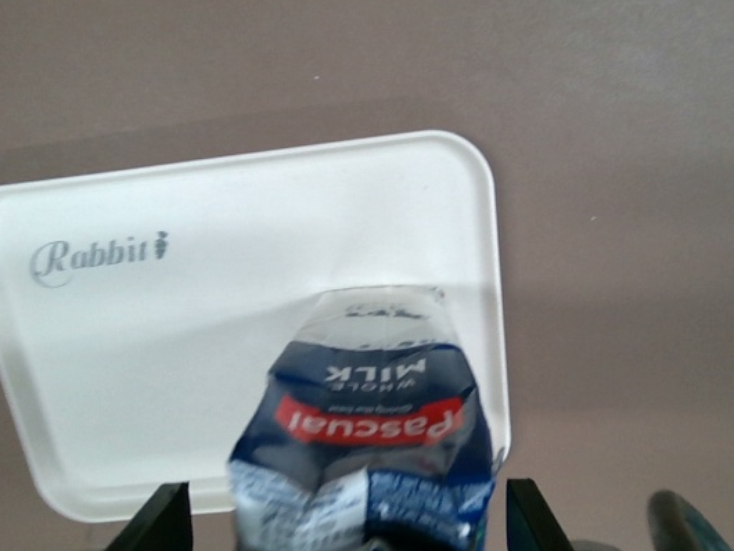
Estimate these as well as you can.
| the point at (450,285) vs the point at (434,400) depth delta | 5.9 in |
